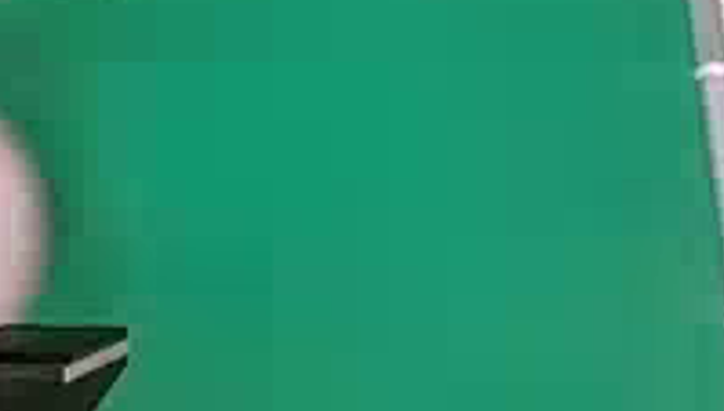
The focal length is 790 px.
- How far back from the lens is pixel (132,125)?
- 31.9 cm.
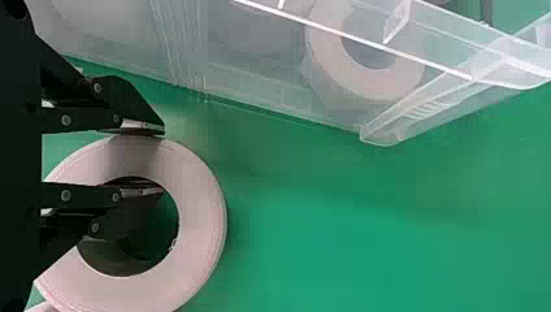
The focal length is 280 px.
- How far back from the lens is pixel (374,208)?
- 24.0 cm.
